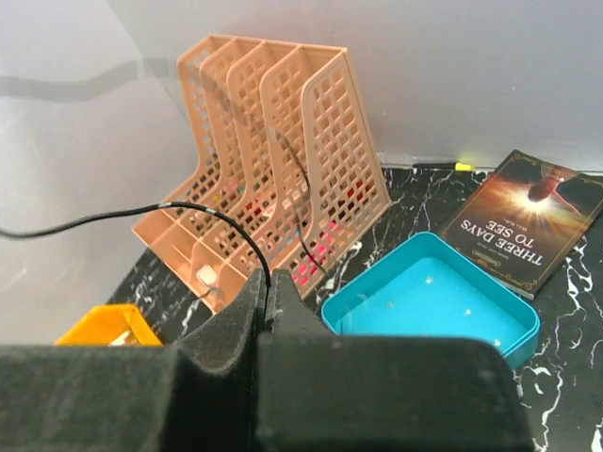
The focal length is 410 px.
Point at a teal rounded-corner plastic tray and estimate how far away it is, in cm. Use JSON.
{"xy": [424, 294], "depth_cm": 54.2}
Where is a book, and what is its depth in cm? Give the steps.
Position in the image: (521, 221)
Endpoints: (487, 178), (572, 246)
Span in the image = sqrt((572 - 487)**2 + (246 - 178)**2) = 109 px
True span ~ 14.8 cm
Depth = focal length * true span / span in the image = 410 * 14.8 / 109 = 55.7 cm
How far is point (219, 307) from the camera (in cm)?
61.8
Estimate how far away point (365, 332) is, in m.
0.537
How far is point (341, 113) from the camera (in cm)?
52.0
